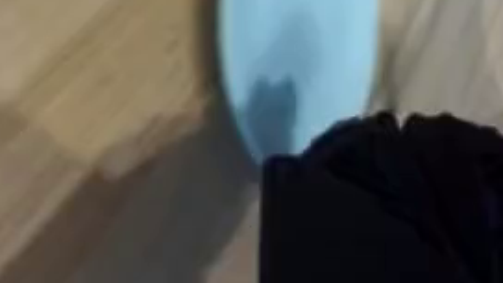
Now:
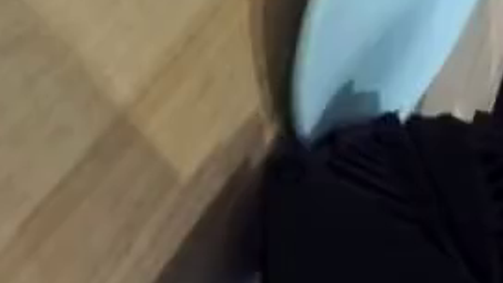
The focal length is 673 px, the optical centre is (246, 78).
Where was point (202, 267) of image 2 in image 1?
[120, 239]
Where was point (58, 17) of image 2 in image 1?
out of view
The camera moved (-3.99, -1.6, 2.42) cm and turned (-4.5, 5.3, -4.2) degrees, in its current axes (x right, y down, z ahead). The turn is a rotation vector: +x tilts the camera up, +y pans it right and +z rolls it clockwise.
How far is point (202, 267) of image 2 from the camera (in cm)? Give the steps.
Match in image 1: (120, 239)
Lens distortion: small
With the camera's turn undone = (120, 239) rotated by (4.5, -5.3, 4.2) degrees = (47, 175)
Shift in x = 47 - 202 = -155 px
Pixels from centre = 47 - 246 = -199 px
Depth = (focal length × move right - pixels from centre × move ahead) / shift = (673 × (-3.99) - (-199) × 2.42) / (-155) = (-2685.27 - (-481.58)) / (-155) = -2203.69 / (-155) = 14.2 cm
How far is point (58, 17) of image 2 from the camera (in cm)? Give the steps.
Match in image 1: out of view, so can't triangulate
Depth by eye ≈ 9.1 cm
